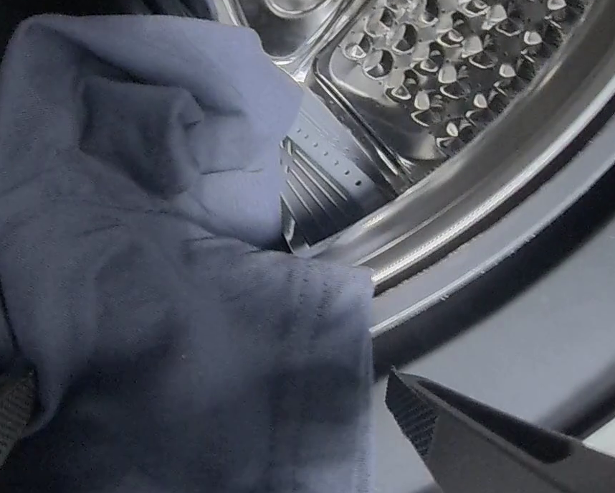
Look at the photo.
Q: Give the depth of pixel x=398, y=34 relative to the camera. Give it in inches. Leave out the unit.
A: 11.1
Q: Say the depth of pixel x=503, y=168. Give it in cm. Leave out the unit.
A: 13.2
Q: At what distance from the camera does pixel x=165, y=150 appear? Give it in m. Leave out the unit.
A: 0.116
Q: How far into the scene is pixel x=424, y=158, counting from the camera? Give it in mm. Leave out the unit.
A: 277
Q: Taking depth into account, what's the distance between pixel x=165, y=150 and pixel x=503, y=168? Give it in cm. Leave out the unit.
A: 12.1
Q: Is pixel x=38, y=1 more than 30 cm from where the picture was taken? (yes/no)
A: No
